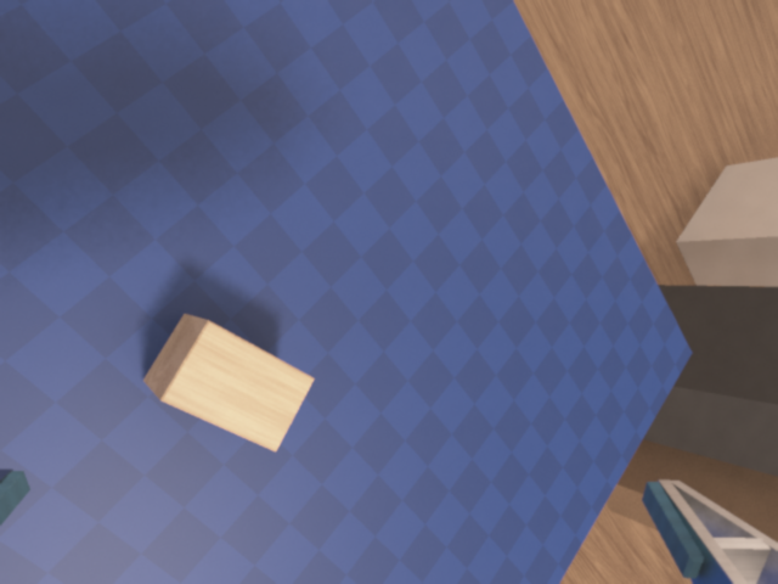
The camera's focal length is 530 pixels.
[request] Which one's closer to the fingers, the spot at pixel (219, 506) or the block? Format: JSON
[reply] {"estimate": "block"}
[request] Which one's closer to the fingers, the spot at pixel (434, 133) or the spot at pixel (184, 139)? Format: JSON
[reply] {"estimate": "spot at pixel (184, 139)"}
